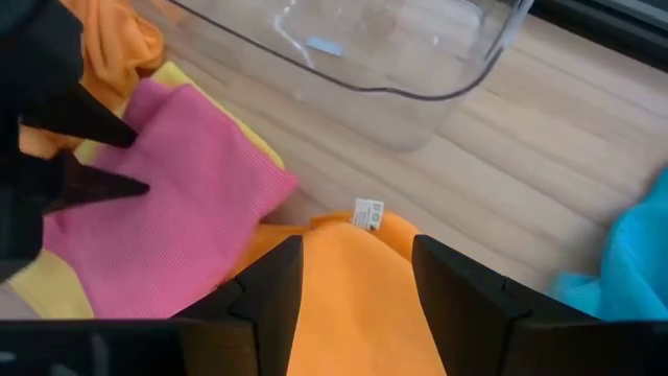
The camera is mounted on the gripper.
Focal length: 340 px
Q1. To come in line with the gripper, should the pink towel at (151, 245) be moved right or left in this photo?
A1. right

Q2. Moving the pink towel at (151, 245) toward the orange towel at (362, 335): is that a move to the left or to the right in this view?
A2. right

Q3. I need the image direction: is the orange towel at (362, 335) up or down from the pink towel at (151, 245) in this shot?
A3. down

